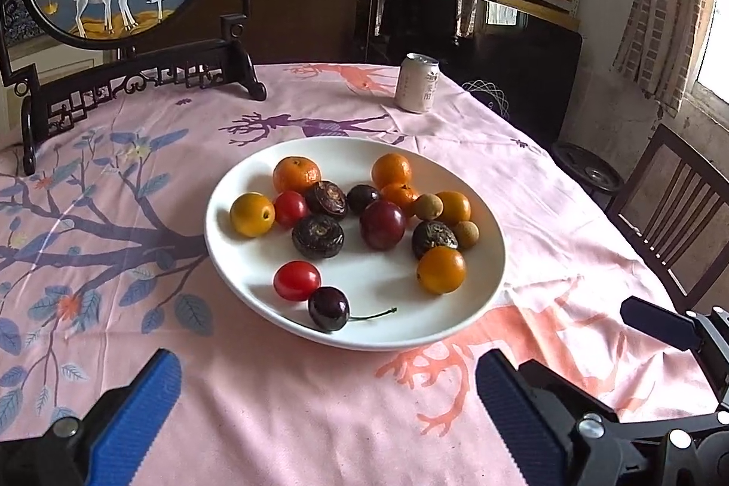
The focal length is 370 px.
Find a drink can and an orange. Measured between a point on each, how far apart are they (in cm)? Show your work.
Drink can: at (417, 79), depth ~ 51.7 cm
Orange: at (295, 173), depth ~ 32.6 cm
Difference in the image plane ~ 25.8 cm
Depth difference = 51.7 - 32.6 = 19.1 cm
Straight-line distance = sqrt(difference in the image plane**2 + depth difference**2) = sqrt(25.8**2 + 19.1**2) = 32.1 cm
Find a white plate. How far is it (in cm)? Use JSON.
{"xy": [378, 281], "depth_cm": 28.5}
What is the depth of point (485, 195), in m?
0.396
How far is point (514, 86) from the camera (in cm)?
122.2
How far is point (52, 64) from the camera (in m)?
0.896
